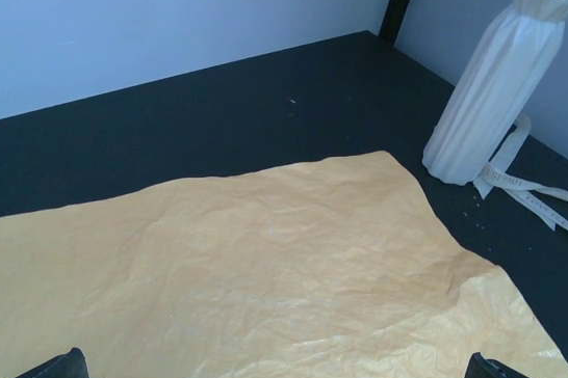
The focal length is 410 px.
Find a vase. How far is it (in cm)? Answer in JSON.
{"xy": [519, 44], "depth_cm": 41.8}
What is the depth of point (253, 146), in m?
0.563
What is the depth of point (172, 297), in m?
0.400
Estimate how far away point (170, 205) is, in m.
0.472
